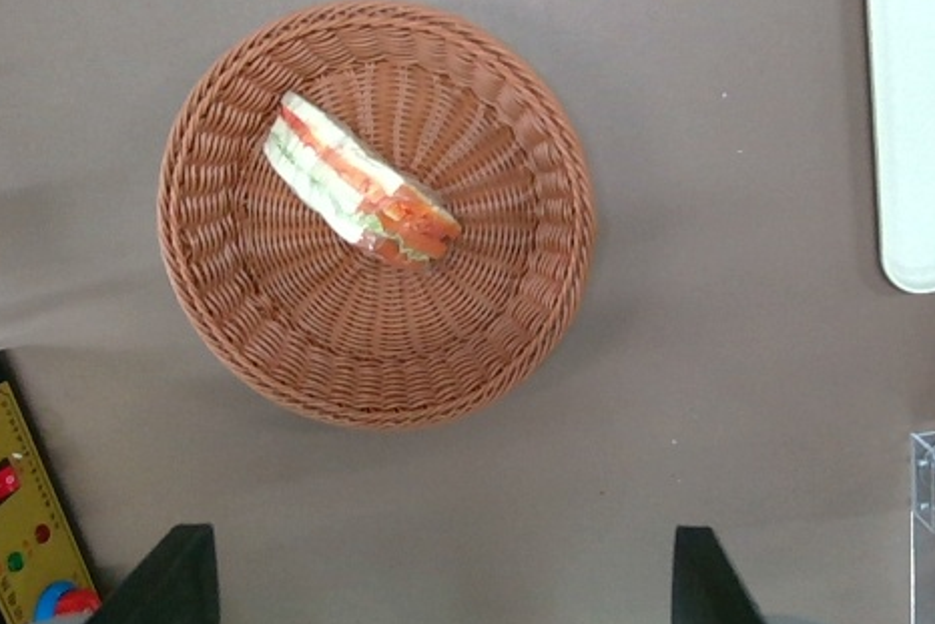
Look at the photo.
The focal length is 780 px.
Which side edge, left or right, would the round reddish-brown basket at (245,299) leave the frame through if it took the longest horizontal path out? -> right
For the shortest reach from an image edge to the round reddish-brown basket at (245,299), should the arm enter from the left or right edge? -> left
